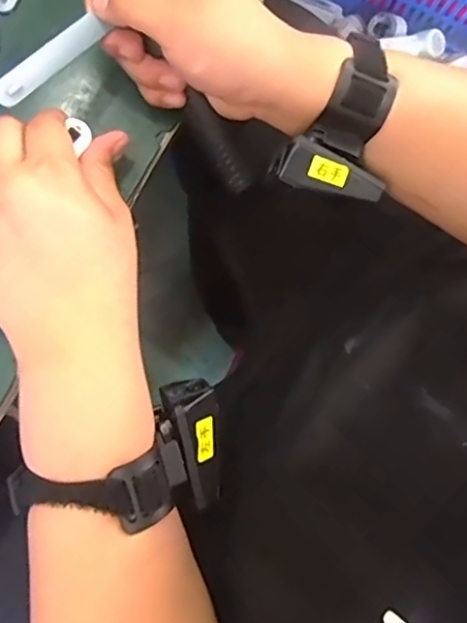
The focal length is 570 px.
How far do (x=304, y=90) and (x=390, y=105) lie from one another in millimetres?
51

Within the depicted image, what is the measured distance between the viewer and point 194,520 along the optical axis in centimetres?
35.0

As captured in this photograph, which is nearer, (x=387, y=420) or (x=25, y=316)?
(x=25, y=316)

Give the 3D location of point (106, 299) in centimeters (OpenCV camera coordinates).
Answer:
(-6.5, -0.6, 29.0)

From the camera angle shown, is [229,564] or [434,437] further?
[229,564]

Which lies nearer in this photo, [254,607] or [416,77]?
[254,607]

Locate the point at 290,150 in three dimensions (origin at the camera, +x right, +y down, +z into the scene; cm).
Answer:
(3.3, -9.4, 33.0)

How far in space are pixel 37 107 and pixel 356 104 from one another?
203 millimetres

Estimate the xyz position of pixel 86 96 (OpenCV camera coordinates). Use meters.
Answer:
(-0.098, -0.144, 0.365)

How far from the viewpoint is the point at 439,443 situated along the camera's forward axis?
28.4 centimetres

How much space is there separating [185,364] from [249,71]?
2.745 ft

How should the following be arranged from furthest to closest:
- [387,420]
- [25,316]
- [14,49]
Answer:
[14,49], [387,420], [25,316]

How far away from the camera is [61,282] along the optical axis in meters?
0.277

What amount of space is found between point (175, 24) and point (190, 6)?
0.044ft

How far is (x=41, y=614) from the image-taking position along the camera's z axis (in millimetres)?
309

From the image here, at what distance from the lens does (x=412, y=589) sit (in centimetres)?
23.9

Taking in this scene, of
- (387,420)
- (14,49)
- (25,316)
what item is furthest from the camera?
(14,49)

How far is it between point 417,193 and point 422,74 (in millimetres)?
74

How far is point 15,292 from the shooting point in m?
0.282

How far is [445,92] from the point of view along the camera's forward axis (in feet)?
1.094

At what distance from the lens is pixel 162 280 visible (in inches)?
43.29

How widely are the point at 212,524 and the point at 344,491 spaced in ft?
0.301

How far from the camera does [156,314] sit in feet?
3.583
